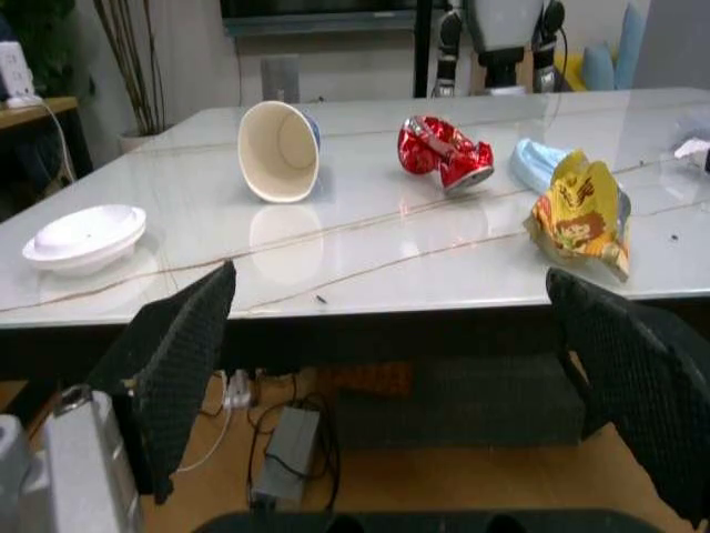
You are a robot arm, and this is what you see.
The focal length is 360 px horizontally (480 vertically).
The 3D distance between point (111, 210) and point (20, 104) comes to 140.1 centimeters.
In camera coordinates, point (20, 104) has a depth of 126.7 centimeters.
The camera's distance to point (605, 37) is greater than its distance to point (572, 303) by 218.3 centimeters.
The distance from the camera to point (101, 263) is 29.5 centimeters.
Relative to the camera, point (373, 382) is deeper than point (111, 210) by 76.9 centimeters.
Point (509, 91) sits 98.1 centimeters from the camera.
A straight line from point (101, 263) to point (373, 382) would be 89.2 centimeters long.
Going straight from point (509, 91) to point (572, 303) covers 101.3 centimeters.
